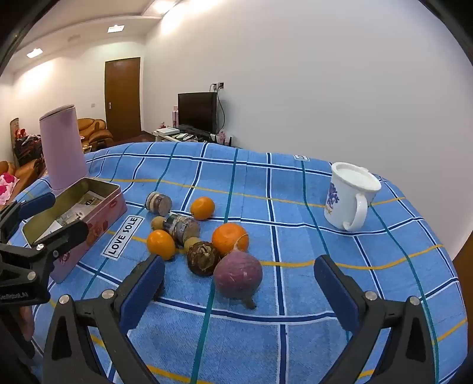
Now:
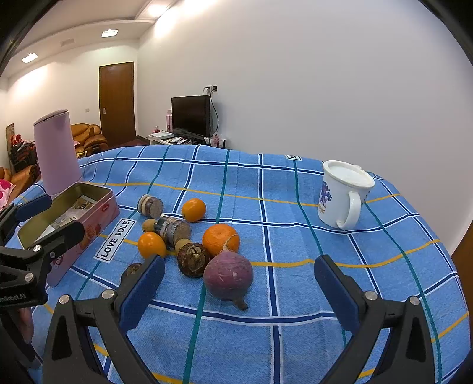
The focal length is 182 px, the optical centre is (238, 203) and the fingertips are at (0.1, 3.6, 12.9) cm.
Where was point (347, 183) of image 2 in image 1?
[355, 186]
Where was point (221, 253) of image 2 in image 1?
[232, 253]
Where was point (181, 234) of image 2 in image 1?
[190, 233]
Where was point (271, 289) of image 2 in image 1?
[278, 288]
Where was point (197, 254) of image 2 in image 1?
[208, 253]
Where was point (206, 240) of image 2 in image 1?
[216, 239]
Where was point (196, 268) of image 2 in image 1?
[205, 266]
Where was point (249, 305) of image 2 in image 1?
[258, 304]
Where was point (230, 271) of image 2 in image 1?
[241, 270]
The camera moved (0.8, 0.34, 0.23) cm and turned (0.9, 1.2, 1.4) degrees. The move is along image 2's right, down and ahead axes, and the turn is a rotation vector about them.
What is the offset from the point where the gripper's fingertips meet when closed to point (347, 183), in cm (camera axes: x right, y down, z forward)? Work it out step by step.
Match in image 1: (355, 186)
Lens distortion: too large to triangulate
Depth ≈ 23.7 cm
Right of the camera ≈ 16.4 cm
Down from the camera ≈ -3.0 cm
Offset = (right, down, depth) - fingertips = (16.4, -3.0, 23.7) - (0.1, 3.6, 12.9) = (16.3, -6.6, 10.8) cm
If I closed now, would that point be between the fingertips? no
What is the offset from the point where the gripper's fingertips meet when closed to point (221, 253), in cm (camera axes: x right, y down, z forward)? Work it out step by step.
Match in image 1: (232, 253)
Lens distortion: small
Without the rotation = (232, 253) rotated by (-0.9, -1.2, -1.4) degrees = (229, 256)
Shift in x = 229 - 221 = 8 px, too small to triangulate
Depth ≈ 17.6 cm
Right of the camera ≈ -1.7 cm
Down from the camera ≈ 5.0 cm
Offset = (right, down, depth) - fingertips = (-1.7, 5.0, 17.6) - (0.1, 3.6, 12.9) = (-1.8, 1.4, 4.7) cm
If I closed now, would that point be between the fingertips? no
